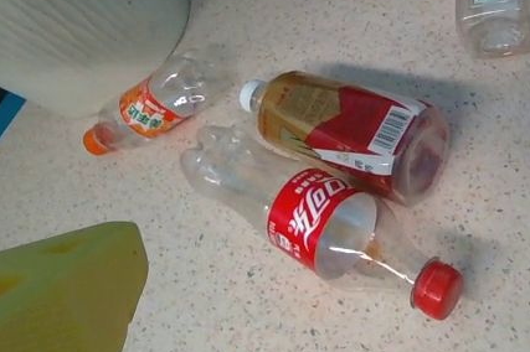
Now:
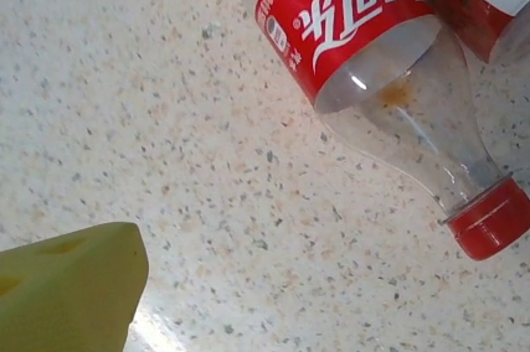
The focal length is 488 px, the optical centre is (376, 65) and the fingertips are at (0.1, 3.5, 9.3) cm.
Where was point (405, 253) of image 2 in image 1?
out of view
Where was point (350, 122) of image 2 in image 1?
[351, 283]
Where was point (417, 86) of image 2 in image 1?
[382, 241]
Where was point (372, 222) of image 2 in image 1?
[388, 342]
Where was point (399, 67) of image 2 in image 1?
[367, 234]
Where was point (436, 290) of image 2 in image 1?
out of view
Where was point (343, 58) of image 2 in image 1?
[318, 235]
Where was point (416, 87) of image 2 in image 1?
[382, 242]
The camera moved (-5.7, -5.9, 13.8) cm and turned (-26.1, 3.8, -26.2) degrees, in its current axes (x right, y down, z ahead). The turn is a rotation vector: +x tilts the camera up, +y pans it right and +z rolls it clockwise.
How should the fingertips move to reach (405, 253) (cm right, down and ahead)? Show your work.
Match in image 1: out of view, so can't triangulate
Depth ≈ 20.5 cm
Right of the camera = (x - centre x) · depth / focal length = (405 - 376) · 20.5 / 488 = 1.2 cm
Down from the camera = (y - centre y) · depth / focal length = (253 - 65) · 20.5 / 488 = 7.9 cm
Offset = (right, down, depth) - fingertips = (1.2, 7.9, 20.5) - (0.1, 3.5, 9.3) = (1.1, 4.4, 11.2) cm
If I closed now, would that point be between the fingertips? no
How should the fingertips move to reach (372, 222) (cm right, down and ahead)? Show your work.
Match in image 1: (388, 342)
Lens distortion: small
Without the rotation = (388, 342) rotated by (26.1, -3.8, 26.2) degrees = (295, 76)
Parallax in y = 76 - 222 = -146 px
Pixels from centre = 76 - 65 = 11 px
Depth = (focal length · move down - pixels from centre · move ahead) / parallax = (488 · (-5.9) - 11 · 13.8) / (-146) = (-2879.2 - 151.8) / (-146) = -3031 / (-146) = 20.8 cm
Right of the camera = (x - centre x) · depth / focal length = (372 - 376) · 20.8 / 488 = -0.2 cm
Down from the camera = (y - centre y) · depth / focal length = (222 - 65) · 20.8 / 488 = 6.7 cm
Offset = (right, down, depth) - fingertips = (-0.2, 6.7, 20.8) - (0.1, 3.5, 9.3) = (-0.3, 3.2, 11.5) cm
If I closed now, would that point be between the fingertips? no
